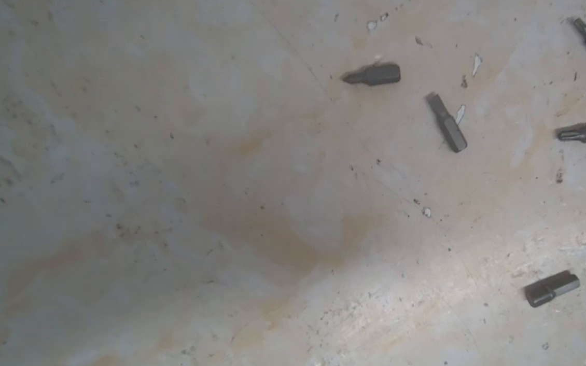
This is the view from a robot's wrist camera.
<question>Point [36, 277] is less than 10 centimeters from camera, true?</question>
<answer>No.</answer>
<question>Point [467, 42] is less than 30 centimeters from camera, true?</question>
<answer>Yes.</answer>
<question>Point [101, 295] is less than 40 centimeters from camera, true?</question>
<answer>Yes.</answer>
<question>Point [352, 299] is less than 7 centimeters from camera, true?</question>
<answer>No.</answer>
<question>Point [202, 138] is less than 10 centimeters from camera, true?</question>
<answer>No.</answer>
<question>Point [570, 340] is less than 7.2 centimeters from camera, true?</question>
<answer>No.</answer>
